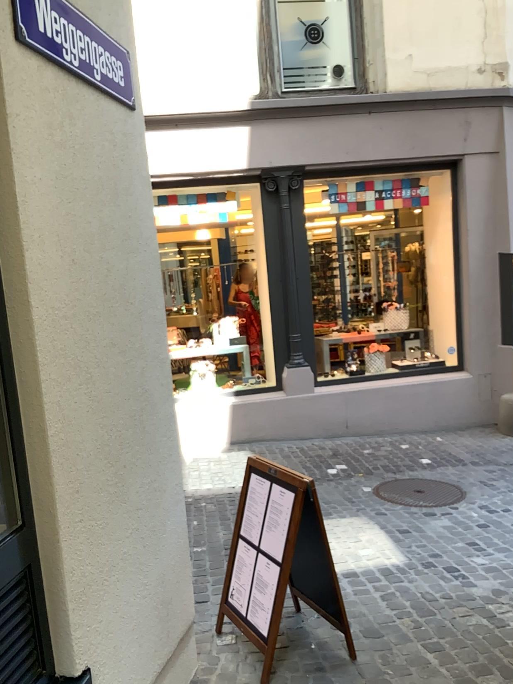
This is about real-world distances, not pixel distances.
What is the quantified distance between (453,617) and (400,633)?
309 millimetres

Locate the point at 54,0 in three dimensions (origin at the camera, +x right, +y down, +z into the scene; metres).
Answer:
(-0.57, -0.96, 1.92)

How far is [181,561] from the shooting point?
2816 mm

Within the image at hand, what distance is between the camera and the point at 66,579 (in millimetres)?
1793

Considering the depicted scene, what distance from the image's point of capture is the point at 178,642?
276 cm

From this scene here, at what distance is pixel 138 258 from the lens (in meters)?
2.46

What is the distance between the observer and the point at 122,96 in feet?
7.91

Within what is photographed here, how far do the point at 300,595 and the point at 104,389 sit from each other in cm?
138

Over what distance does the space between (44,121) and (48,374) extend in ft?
2.25

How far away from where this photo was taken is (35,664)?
1.74 m

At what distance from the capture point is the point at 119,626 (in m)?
2.09

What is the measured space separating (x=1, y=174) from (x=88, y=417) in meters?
0.72

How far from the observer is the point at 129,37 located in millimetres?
2524

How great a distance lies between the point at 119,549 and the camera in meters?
2.13

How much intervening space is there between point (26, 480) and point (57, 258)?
1.98 feet

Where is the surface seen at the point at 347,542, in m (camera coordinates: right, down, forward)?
(0.57, 1.27, 4.19)

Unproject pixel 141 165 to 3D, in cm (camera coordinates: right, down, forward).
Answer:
(-43, -66, 254)
